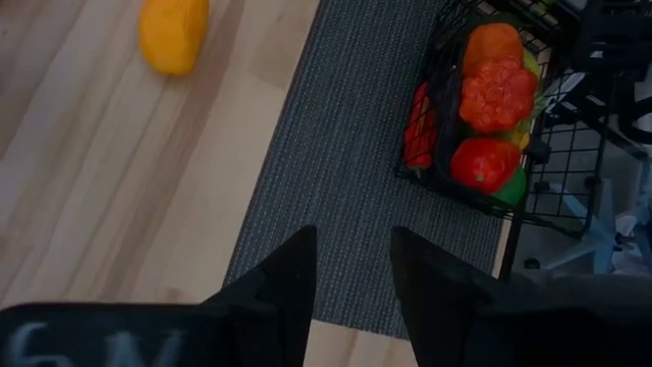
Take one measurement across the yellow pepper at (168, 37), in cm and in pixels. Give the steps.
Actual size: about 5.6 cm
Endpoints: (140, 37), (204, 37)
Size in the image = 204 - 140 = 64 px
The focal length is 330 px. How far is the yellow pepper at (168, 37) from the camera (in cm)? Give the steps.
Depth = focal length * actual size / size in the image = 330 * 5.6 / 64 = 28.9 cm
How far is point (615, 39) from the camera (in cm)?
24.9
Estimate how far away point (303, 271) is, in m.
0.07
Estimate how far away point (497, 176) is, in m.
0.32
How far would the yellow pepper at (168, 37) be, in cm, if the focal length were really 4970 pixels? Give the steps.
Depth = focal length * actual size / size in the image = 4970 * 5.6 / 64 = 434.9 cm
